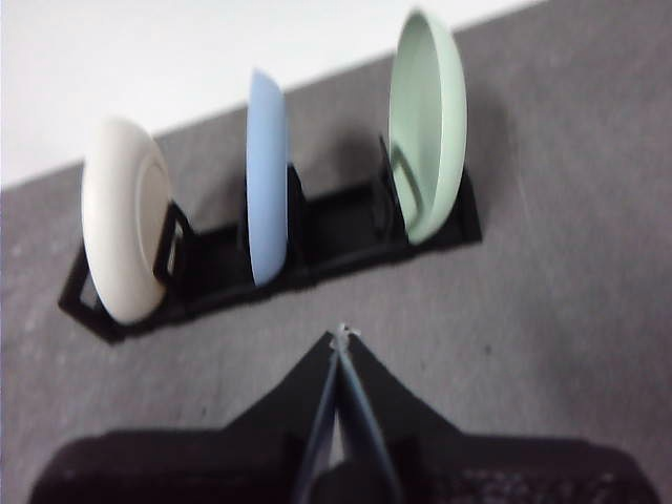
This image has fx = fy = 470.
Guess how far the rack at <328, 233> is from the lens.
around 0.511 m

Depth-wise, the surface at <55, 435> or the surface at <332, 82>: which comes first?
the surface at <55, 435>

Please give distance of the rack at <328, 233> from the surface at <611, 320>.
around 0.276 m

